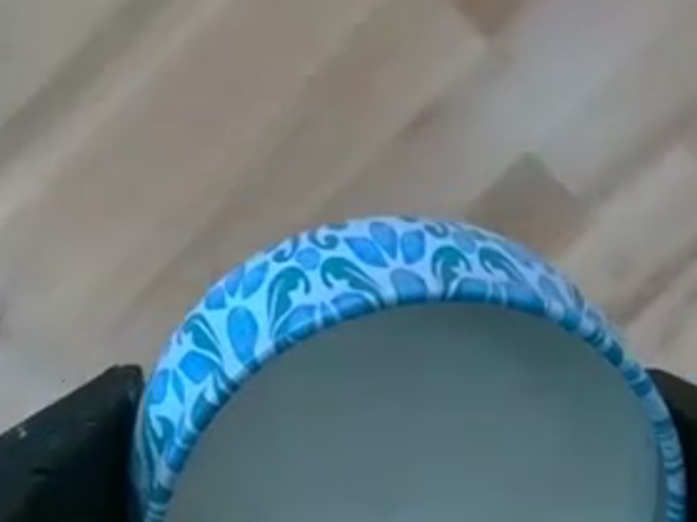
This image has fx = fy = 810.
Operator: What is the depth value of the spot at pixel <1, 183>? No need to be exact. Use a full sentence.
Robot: The estimated depth of the spot at pixel <1, 183> from the camera is 357 mm.
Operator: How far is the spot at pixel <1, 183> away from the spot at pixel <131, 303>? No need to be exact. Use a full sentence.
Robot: The direct distance between the spot at pixel <1, 183> and the spot at pixel <131, 303> works out to 79 mm.
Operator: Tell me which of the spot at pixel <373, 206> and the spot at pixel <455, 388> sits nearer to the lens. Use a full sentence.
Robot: Looking at the spot at pixel <373, 206> and the spot at pixel <455, 388>, the camera sits closer to the spot at pixel <455, 388>.
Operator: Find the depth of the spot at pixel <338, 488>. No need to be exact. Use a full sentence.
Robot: The distance from the camera to the spot at pixel <338, 488> comes out to 95 mm.
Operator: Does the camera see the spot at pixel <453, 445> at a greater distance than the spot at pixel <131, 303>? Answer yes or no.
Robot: no
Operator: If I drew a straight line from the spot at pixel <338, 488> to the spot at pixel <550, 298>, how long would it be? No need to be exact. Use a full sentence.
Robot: Taking depth into account, the spot at pixel <338, 488> and the spot at pixel <550, 298> are 34 mm apart.
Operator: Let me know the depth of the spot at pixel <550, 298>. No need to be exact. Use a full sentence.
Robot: Measured from the camera, the spot at pixel <550, 298> is 80 mm away.
